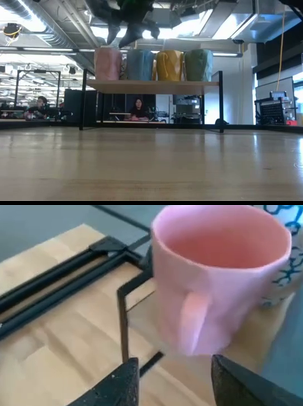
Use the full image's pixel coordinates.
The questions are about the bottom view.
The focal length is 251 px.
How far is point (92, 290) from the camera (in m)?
0.473
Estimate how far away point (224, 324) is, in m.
0.178
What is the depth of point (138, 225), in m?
2.156
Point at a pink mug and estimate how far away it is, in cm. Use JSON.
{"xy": [222, 276], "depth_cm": 13.7}
